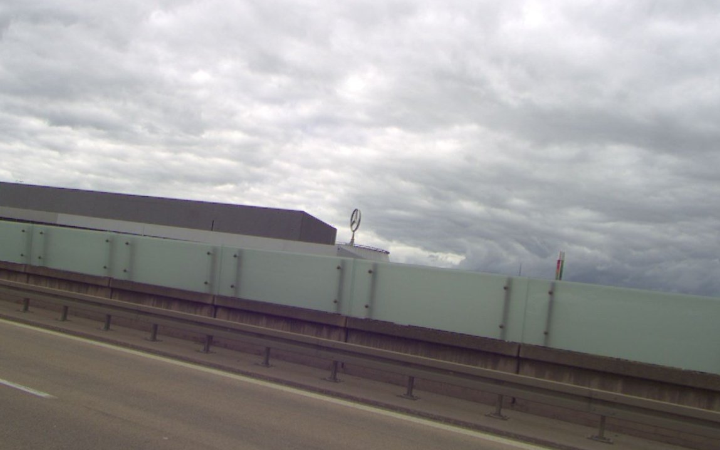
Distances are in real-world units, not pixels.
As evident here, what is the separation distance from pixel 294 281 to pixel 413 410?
404 centimetres

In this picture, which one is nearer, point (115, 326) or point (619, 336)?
point (619, 336)

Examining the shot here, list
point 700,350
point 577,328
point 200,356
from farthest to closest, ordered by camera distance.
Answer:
1. point 200,356
2. point 577,328
3. point 700,350

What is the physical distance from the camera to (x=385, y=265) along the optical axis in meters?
11.0

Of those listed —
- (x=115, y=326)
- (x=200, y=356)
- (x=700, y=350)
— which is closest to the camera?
(x=700, y=350)

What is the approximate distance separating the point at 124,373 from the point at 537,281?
251 inches

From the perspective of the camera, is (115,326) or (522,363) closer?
(522,363)

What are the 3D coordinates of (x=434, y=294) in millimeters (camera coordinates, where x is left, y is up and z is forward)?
(-1229, -1134, 10600)

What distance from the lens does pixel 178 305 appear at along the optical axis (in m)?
12.8

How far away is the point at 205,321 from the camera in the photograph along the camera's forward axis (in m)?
10.8

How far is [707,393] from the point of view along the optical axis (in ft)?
29.2

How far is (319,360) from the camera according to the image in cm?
1126

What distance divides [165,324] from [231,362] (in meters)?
1.68

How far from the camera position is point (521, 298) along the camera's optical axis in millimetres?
10026

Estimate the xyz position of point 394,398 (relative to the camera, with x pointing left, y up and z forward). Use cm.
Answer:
(-51, -252, 930)

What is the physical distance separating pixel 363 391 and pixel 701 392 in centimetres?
463

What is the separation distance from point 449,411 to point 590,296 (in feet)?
8.94

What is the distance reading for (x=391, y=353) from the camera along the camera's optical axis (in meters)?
9.35

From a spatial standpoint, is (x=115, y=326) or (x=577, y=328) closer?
(x=577, y=328)

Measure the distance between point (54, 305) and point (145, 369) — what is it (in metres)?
6.97

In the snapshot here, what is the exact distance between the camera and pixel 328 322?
442 inches

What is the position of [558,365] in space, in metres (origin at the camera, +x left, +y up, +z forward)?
(-2.97, -2.06, 9.68)

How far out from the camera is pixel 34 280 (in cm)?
1472
